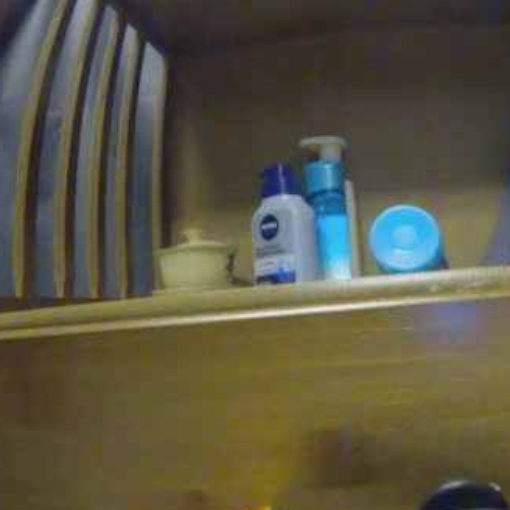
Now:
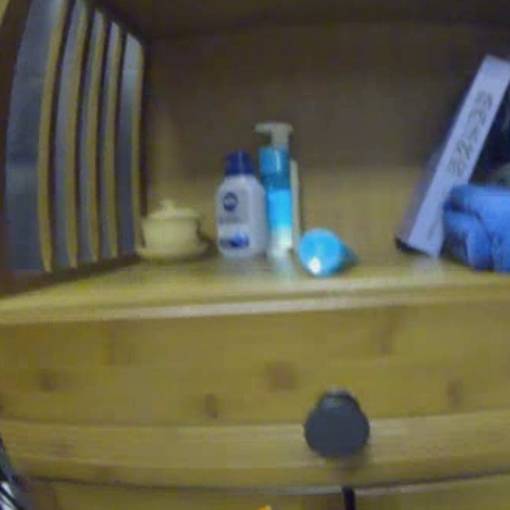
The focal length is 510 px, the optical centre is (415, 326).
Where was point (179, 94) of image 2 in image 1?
[208, 115]
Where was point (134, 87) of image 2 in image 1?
[154, 104]
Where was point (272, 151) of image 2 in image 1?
[322, 166]
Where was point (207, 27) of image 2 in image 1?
[237, 37]
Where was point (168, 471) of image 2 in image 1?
out of view
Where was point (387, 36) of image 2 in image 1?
[446, 40]
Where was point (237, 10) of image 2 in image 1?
[270, 11]
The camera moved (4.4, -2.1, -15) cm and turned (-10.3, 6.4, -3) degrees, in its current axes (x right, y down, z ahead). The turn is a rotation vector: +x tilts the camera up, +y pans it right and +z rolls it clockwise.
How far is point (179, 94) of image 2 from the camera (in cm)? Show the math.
In image 1: (208, 115)
Lens distortion: too large to triangulate
Depth by eye ≈ 57.4 cm
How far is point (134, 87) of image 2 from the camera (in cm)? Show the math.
In image 1: (154, 104)
Lens distortion: too large to triangulate
Depth by eye ≈ 53.3 cm
